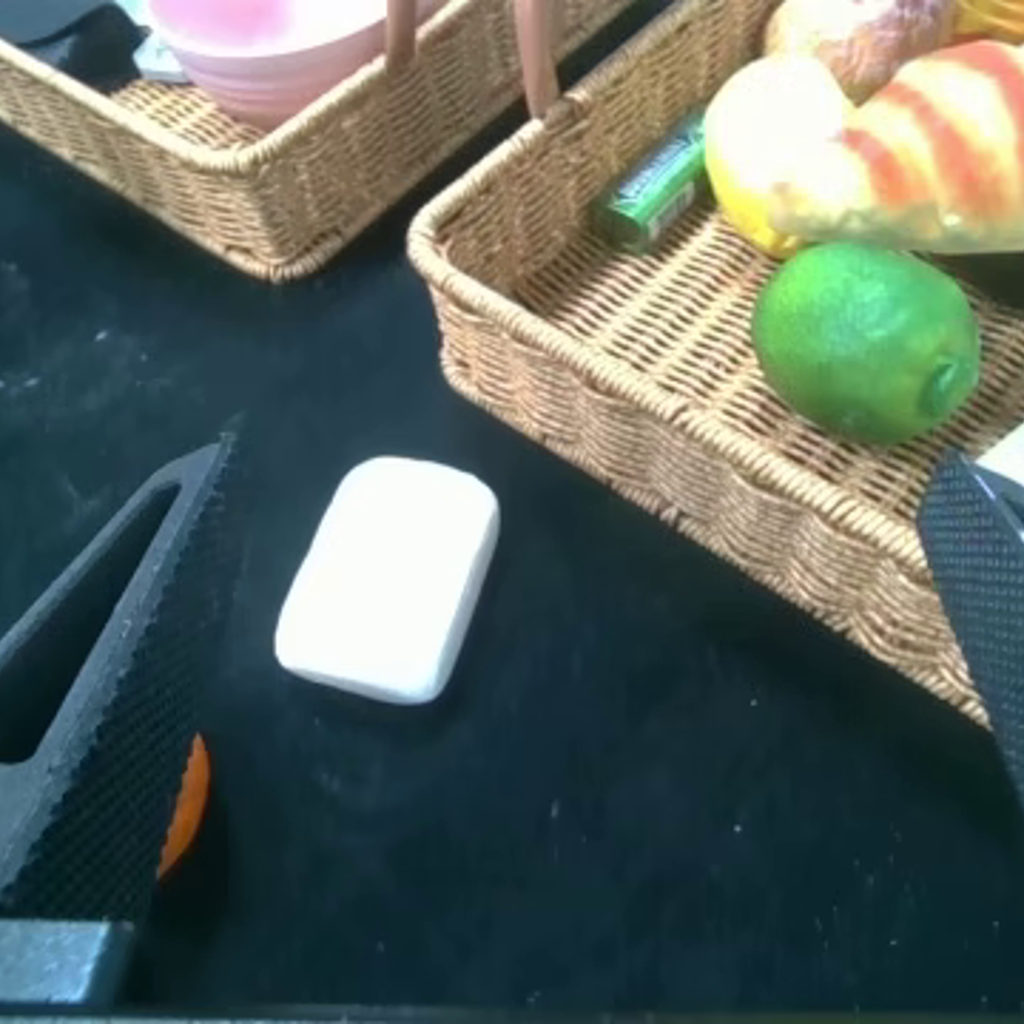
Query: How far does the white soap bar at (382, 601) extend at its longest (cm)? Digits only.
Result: 8.6
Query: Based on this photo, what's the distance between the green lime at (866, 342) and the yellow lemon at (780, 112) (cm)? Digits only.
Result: 12.2
